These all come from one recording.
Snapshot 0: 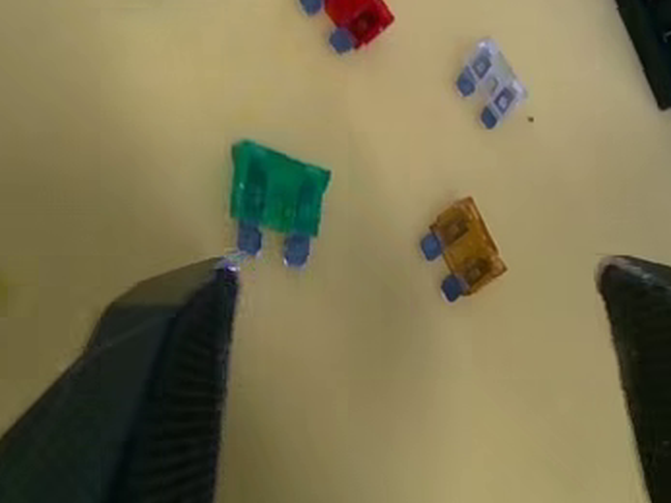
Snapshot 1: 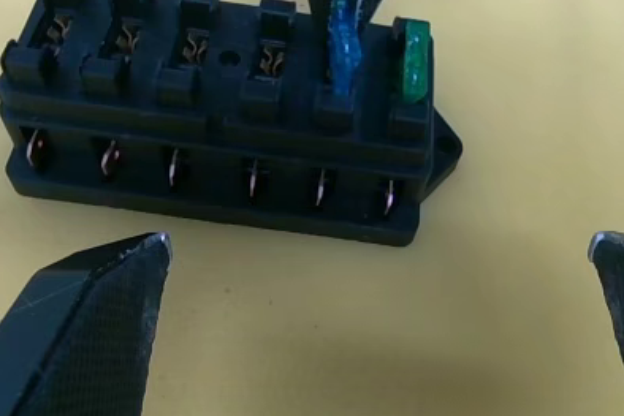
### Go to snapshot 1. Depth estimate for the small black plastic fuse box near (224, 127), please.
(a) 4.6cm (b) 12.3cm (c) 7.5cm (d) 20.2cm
b

